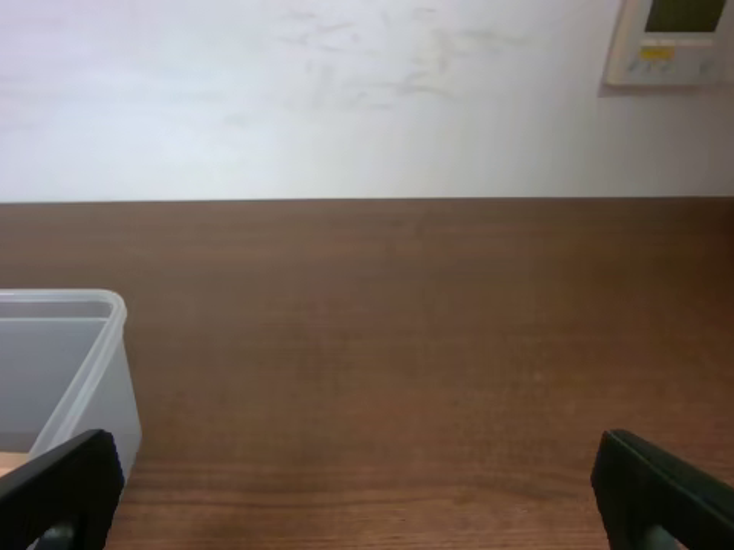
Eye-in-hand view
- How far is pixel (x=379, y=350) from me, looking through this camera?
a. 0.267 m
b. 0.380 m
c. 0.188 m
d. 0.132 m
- b
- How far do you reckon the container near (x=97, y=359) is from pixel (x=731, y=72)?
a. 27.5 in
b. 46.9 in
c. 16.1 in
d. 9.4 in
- a
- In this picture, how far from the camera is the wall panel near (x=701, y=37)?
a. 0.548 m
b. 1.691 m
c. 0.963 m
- a
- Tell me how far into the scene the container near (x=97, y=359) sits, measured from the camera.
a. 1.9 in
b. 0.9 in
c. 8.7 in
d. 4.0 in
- c
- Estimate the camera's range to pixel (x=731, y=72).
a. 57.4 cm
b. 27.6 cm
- a
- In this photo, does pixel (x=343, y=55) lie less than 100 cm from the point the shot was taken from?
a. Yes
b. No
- a
